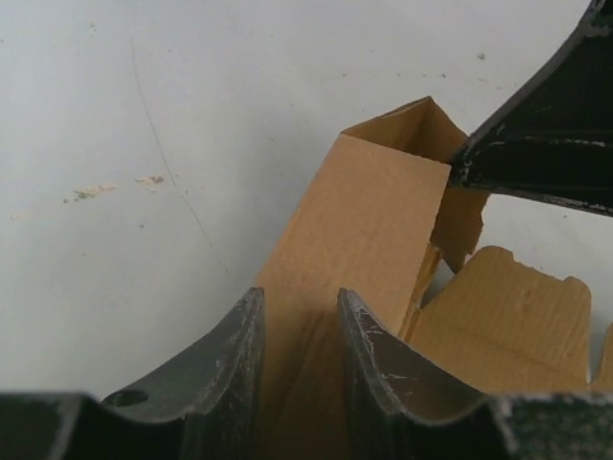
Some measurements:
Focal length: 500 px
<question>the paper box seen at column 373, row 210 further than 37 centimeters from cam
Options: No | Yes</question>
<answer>No</answer>
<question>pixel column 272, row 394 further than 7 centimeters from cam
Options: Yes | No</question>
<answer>Yes</answer>
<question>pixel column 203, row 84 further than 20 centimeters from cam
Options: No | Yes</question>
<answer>Yes</answer>
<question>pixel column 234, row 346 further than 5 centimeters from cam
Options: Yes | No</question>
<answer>Yes</answer>
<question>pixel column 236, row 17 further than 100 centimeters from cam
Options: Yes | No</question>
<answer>No</answer>
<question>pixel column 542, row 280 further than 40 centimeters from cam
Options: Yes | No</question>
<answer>No</answer>
